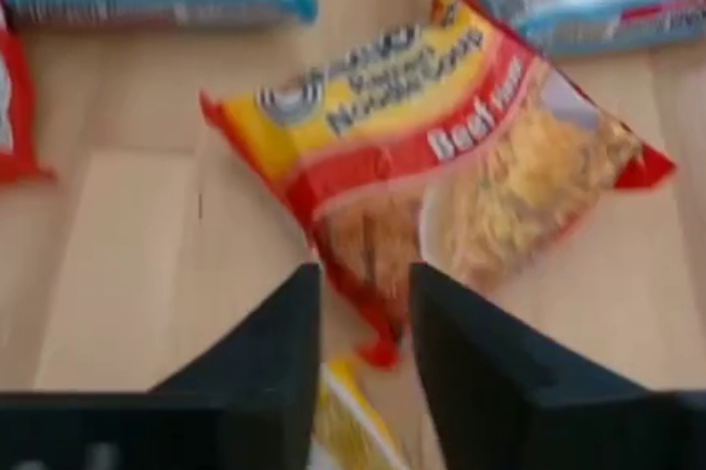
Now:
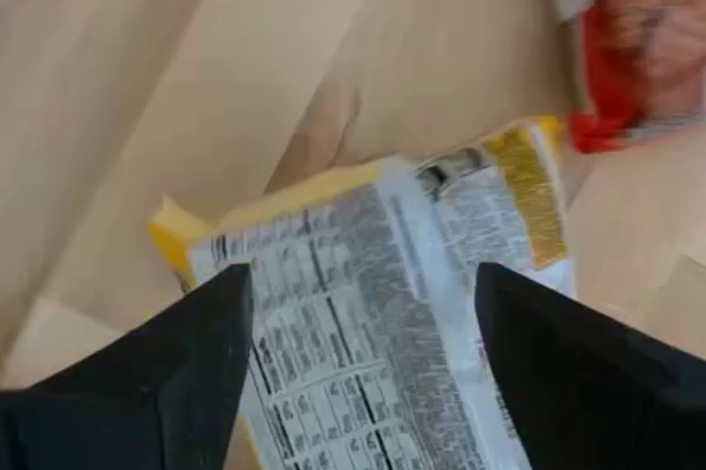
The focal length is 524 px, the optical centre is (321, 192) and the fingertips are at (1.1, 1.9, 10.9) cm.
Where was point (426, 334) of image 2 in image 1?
out of view
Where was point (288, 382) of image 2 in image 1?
out of view
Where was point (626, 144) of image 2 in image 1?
[410, 351]
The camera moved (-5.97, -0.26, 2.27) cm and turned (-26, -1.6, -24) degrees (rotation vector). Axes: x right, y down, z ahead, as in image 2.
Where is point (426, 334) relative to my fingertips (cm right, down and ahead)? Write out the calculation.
In image 1: out of view, so can't triangulate
Depth by eye: about 11.8 cm
Right of the camera = (x - centre x) * depth / focal length = (426 - 321) * 11.8 / 524 = 2.4 cm
Down from the camera = (y - centre y) * depth / focal length = (334 - 192) * 11.8 / 524 = 3.2 cm
From the fingertips = (right, down, depth) - fingertips = (2.4, 3.2, 11.8) - (1.1, 1.9, 10.9) = (1.3, 1.3, 0.9) cm
Between the fingers? maybe
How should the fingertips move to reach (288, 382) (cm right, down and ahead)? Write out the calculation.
In image 1: out of view, so can't triangulate
Depth by eye: about 12.1 cm
Right of the camera = (x - centre x) * depth / focal length = (288 - 321) * 12.1 / 524 = -0.8 cm
Down from the camera = (y - centre y) * depth / focal length = (382 - 192) * 12.1 / 524 = 4.4 cm
From the fingertips = (right, down, depth) - fingertips = (-0.8, 4.4, 12.1) - (1.1, 1.9, 10.9) = (-1.9, 2.5, 1.2) cm
Between the fingers? no
